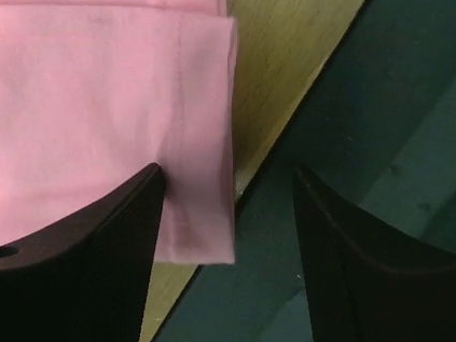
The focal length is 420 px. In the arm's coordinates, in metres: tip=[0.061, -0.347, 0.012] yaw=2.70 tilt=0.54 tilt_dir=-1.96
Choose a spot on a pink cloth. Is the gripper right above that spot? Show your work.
Pink cloth: pixel (66, 35)
Going straight down, the gripper lands at: (227, 166)
Error right in the picture ≈ -0.052 m
Error up in the picture ≈ 0.046 m
Picture right, in the arm's axes = (cos(yaw), sin(yaw)) = (cos(2.70), sin(2.70)) = (-0.904, 0.427)
Picture up, in the arm's axes = (-sin(yaw), cos(yaw)) = (-0.427, -0.904)
Move = error right · picture right + error up · picture up = -0.052 · (-0.904, 0.427) + 0.046 · (-0.427, -0.904) = (0.027, -0.064) m
New position = tip + move = (0.061, -0.347) + (0.027, -0.064) = (0.088, -0.411) m
Length of the move = √(0.027² + (-0.064)²) = 0.069 m
Lined up (within 0.02 m)? 0.069 ≥ 0.02, so no
